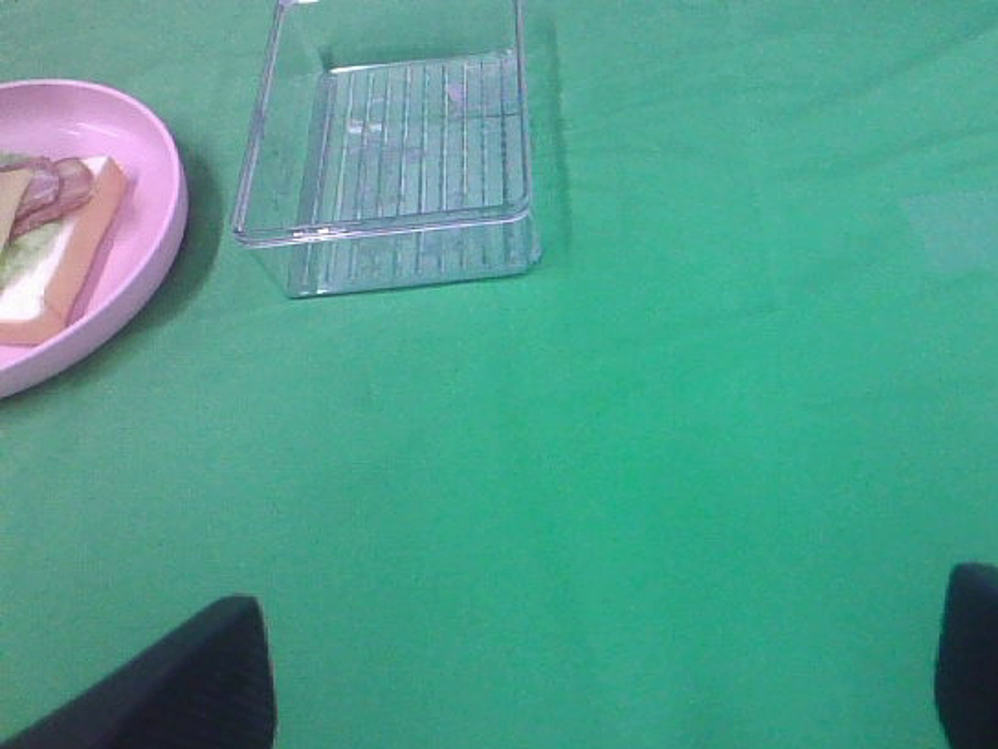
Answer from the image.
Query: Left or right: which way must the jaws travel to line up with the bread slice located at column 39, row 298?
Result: Left.
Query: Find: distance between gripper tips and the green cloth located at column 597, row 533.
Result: 23.9 cm.
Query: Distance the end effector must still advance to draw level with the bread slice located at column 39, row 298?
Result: 31.1 cm.
